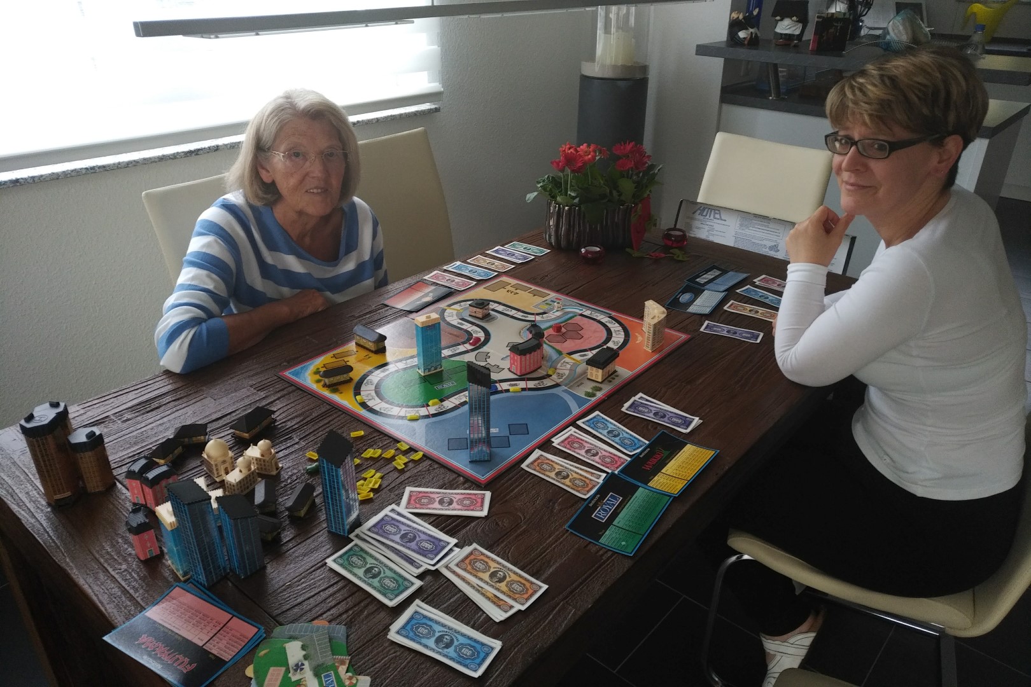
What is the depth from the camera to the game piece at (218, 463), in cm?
102.1
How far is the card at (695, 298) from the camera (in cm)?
155.9
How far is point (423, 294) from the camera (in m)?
1.55
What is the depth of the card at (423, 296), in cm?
155.0
